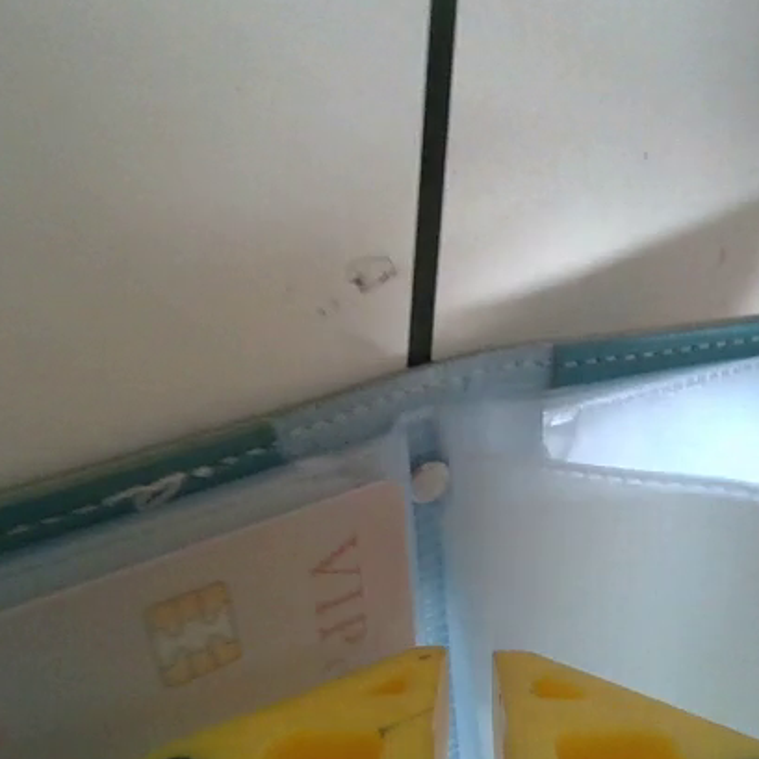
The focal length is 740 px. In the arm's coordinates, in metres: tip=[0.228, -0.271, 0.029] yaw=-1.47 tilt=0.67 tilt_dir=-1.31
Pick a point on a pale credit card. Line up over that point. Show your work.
Pale credit card: at (15, 709)
Going straight down, the gripper lands at: (419, 638)
Error right in the picture ≈ -0.047 m
Error up in the picture ≈ 0.013 m, ignoring height (the point only appears below the landing spot because of the viewpoint)
Picture right, in the arm's axes = (cos(yaw), sin(yaw)) = (cos(-1.47), sin(-1.47)) = (0.101, -0.995)
Picture up, in the arm's axes = (-sin(yaw), cos(yaw)) = (0.995, 0.101)
Move = error right · picture right + error up · picture up = -0.047 · (0.101, -0.995) + 0.013 · (0.995, 0.101) = (0.008, 0.048) m
Target = tip + move = (0.228, -0.271) + (0.008, 0.048) = (0.236, -0.223) m
Length of the move = √(0.008² + 0.048²) = 0.049 m
Already lined up (within 0.02 m)? 0.049 ≥ 0.02, so no
